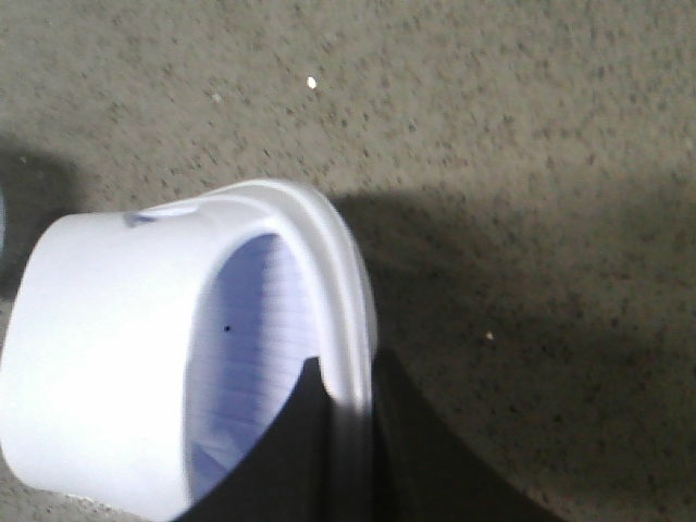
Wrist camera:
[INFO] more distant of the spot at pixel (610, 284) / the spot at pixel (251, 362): the spot at pixel (610, 284)
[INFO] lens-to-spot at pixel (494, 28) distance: 222 mm
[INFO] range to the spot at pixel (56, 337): 133 mm
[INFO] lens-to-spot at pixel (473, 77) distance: 221 mm
